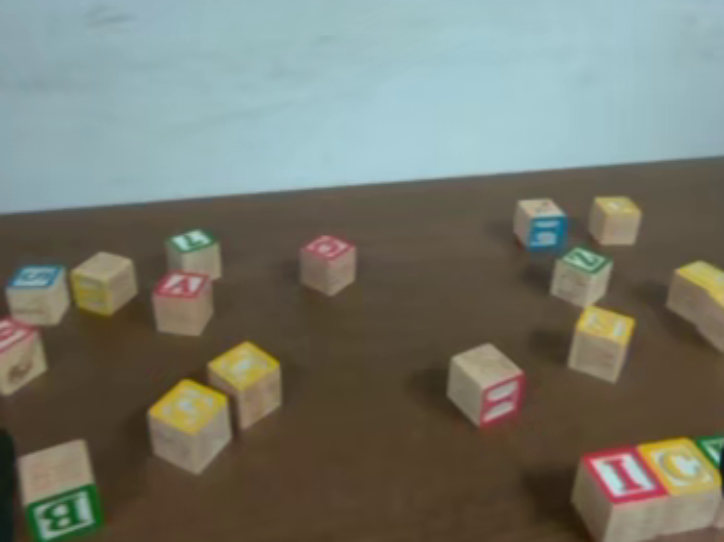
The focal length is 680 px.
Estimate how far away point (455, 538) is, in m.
0.323
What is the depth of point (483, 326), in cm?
47.0
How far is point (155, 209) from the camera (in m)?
0.618
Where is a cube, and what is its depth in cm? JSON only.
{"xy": [190, 411], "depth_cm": 35.3}
